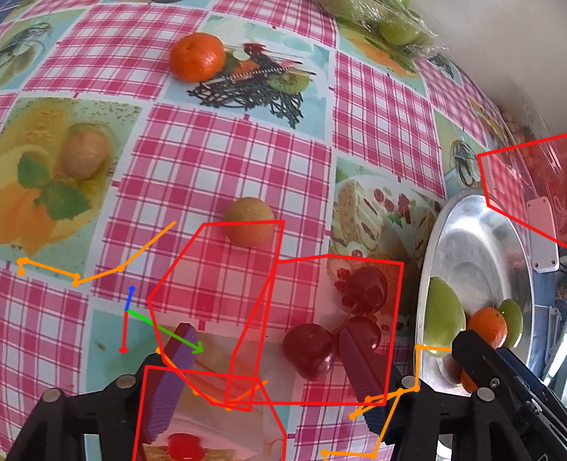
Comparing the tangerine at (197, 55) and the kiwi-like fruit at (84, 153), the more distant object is the tangerine.
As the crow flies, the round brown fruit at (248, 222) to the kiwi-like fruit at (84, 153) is 9.5cm.
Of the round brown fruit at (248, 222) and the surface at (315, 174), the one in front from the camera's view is the round brown fruit at (248, 222).
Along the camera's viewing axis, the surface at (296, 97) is 18.8cm out.
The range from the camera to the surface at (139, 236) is 12.8cm.
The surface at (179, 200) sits 14.1cm from the camera.
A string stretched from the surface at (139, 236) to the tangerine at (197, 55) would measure 11.6cm.
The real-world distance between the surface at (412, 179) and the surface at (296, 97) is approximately 11.3cm.
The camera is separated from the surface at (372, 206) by 18.4cm.
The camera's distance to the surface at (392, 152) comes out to 20.9cm.
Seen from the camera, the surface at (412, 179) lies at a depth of 20.8cm.
